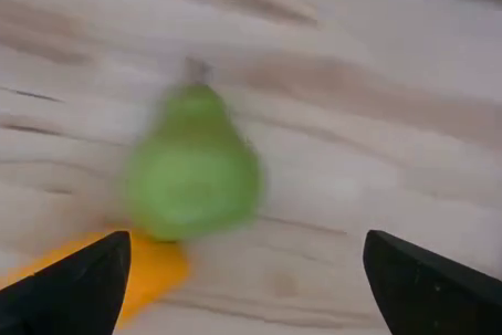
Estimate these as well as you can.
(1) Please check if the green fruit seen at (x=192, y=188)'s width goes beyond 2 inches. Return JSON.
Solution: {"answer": true}
